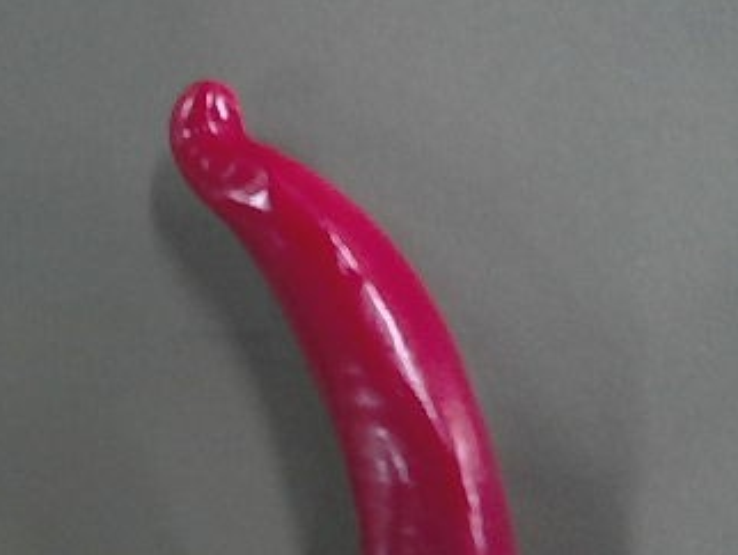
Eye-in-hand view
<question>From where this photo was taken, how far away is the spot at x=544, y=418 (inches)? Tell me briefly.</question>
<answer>From where the picture was taken, the spot at x=544, y=418 is about 6.6 inches away.</answer>
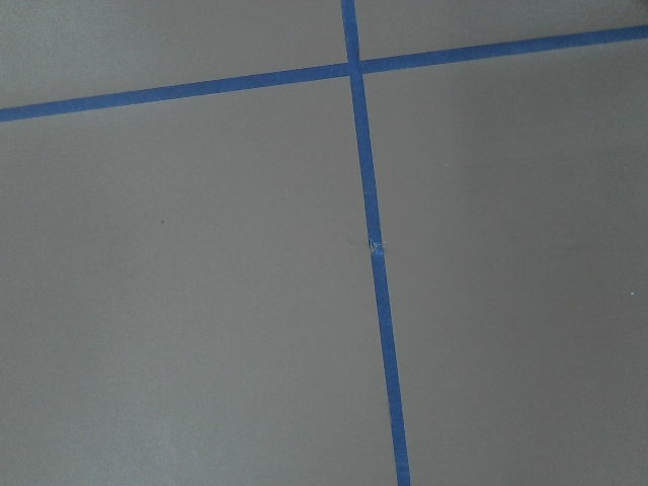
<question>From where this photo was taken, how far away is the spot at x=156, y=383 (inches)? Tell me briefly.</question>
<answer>From where the picture was taken, the spot at x=156, y=383 is about 14.5 inches away.</answer>
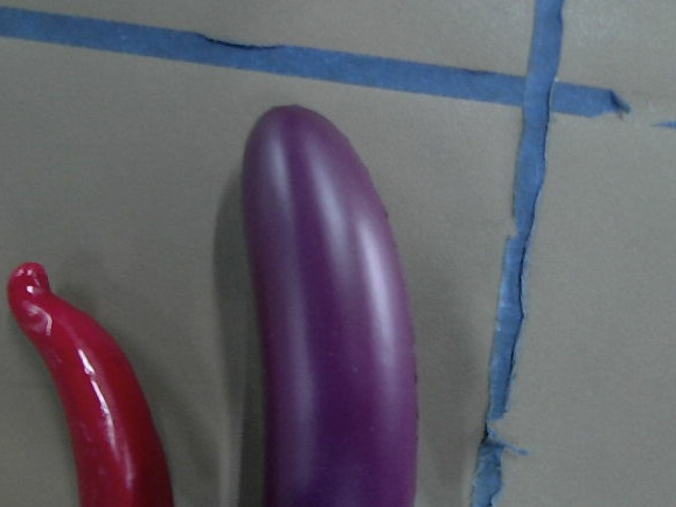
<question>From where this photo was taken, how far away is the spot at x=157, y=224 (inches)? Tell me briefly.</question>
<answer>From where the picture was taken, the spot at x=157, y=224 is about 6.8 inches away.</answer>
